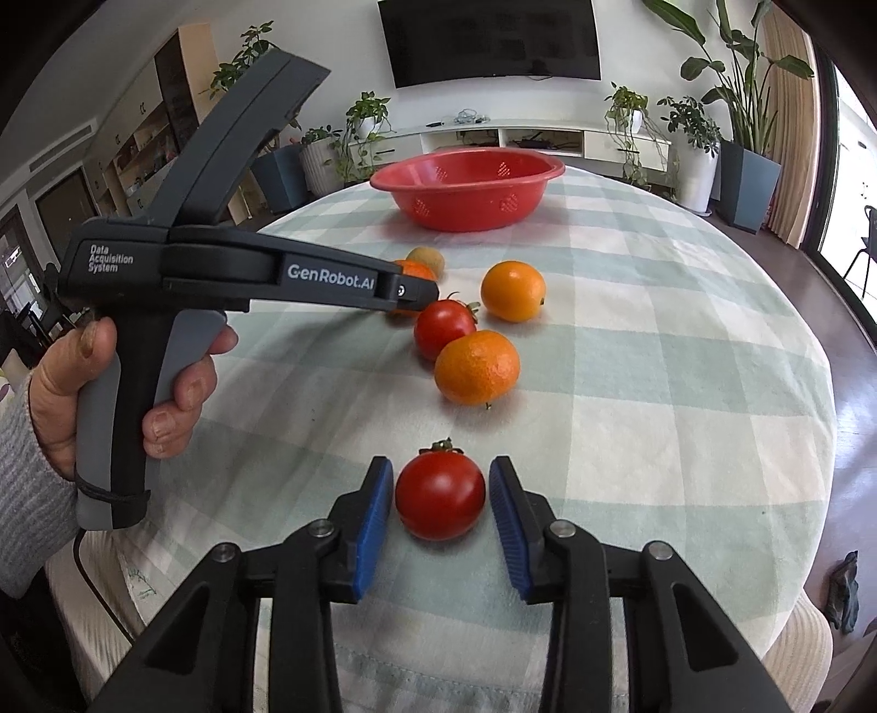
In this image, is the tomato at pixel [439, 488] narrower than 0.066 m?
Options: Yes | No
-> Yes
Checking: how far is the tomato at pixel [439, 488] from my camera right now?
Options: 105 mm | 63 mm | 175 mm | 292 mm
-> 105 mm
